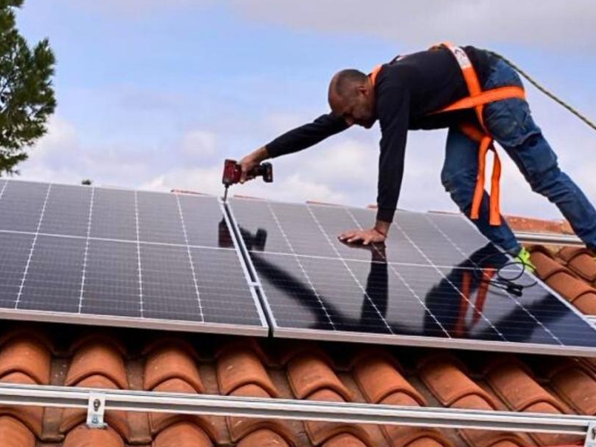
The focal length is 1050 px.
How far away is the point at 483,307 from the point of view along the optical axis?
612 cm

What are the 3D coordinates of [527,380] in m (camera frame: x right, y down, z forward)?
(1.24, 0.85, 5.64)

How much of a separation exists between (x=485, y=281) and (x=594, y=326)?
81 cm

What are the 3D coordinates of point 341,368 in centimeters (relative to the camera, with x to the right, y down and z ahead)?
(24, 78, 567)

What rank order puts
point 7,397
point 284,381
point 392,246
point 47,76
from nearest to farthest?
1. point 7,397
2. point 284,381
3. point 392,246
4. point 47,76

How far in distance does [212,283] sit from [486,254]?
2197mm

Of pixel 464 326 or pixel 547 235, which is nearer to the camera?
pixel 464 326

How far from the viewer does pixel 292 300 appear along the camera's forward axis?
579 centimetres

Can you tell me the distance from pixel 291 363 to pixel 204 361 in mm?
452

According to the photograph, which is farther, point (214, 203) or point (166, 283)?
point (214, 203)

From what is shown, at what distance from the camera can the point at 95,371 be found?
16.4ft

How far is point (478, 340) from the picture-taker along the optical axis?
5.61 metres

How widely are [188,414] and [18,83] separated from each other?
19.0 meters

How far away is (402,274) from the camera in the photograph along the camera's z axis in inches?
256

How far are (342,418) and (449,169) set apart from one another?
123 inches

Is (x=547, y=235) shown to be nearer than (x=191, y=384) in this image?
No

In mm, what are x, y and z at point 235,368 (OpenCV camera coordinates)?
(-311, 728, 5279)

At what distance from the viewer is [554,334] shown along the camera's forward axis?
5.87 metres

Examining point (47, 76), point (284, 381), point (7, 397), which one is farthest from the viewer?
point (47, 76)

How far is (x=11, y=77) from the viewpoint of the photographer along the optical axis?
22.5m

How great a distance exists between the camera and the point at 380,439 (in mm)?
4836

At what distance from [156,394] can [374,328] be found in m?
1.45

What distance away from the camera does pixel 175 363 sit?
207 inches
